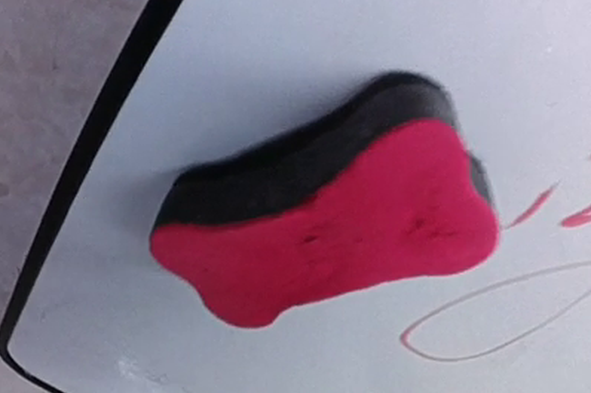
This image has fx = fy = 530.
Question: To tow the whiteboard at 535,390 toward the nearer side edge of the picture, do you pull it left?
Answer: no

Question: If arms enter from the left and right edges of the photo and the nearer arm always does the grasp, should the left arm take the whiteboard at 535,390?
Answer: no

